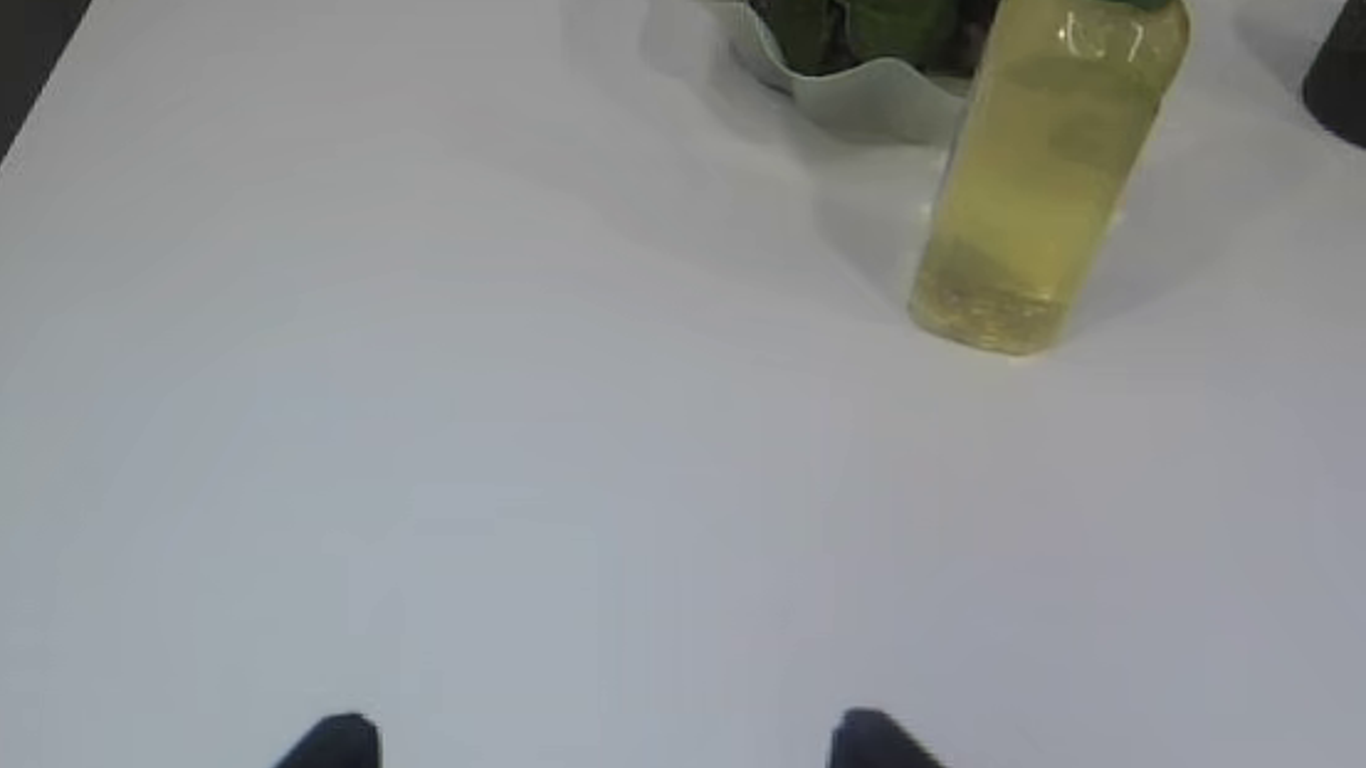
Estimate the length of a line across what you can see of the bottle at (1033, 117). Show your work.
Real span ≈ 5.9 cm
Edges: (972, 97), (1139, 152)
Span in the image = √((1139 − 972)² + (152 − 97)²) = 176 px
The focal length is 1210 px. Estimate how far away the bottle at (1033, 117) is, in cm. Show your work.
Distance from the camera = focal length × real span ÷ span in the image = 1210 × 5.9 ÷ 176 = 40.6 cm
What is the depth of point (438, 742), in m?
0.38
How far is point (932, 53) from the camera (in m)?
0.56
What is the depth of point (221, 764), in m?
0.38
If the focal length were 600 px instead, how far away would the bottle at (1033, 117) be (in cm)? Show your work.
Distance from the camera = focal length × real span ÷ span in the image = 600 × 5.9 ÷ 176 = 20.1 cm
